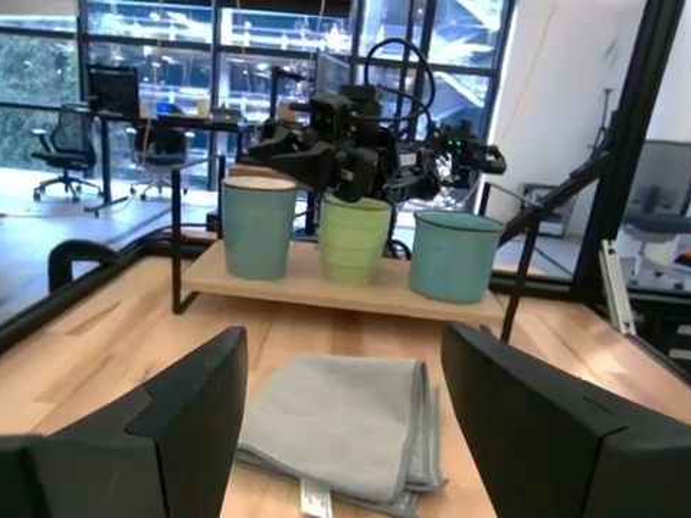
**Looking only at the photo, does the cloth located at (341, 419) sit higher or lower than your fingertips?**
In the photo, the cloth located at (341, 419) appears lower than the fingertips.

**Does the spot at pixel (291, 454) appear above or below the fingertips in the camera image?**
The spot at pixel (291, 454) appears below the fingertips in the camera image.

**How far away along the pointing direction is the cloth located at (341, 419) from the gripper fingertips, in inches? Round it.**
9 inches.

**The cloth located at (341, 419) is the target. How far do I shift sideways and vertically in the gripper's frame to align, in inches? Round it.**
1 inch right, then 8 inches down.

